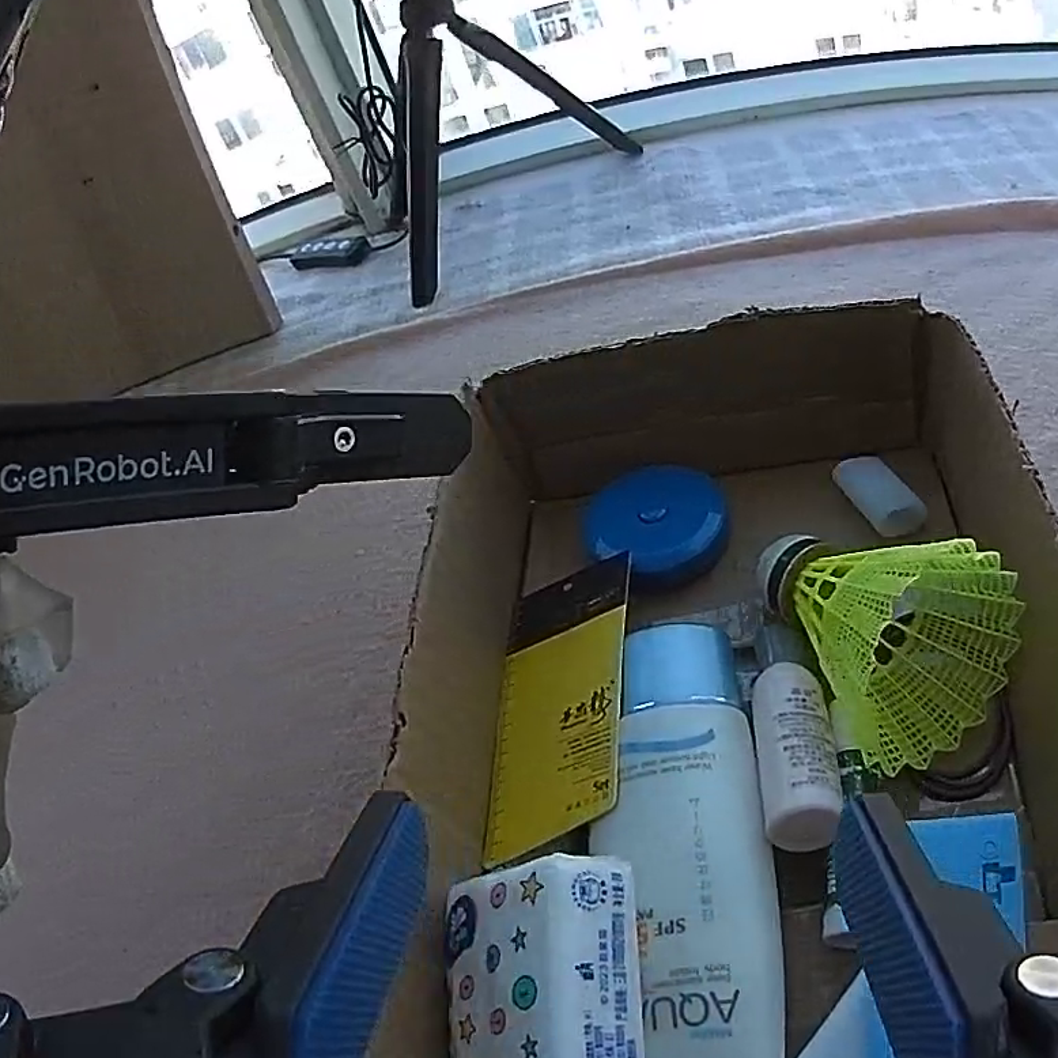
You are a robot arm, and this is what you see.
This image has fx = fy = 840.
Query: Do you know how wide the blue round lid near column 664, row 516 is?
(1) 0.023 meters (2) 0.105 meters (3) 0.049 meters (4) 0.224 meters
Result: 3
Query: I'd like the distance from the camera to the yellow shuttlecock near column 913, row 626.
(1) 0.202 meters (2) 0.327 meters (3) 0.529 meters (4) 0.858 meters
Result: 1
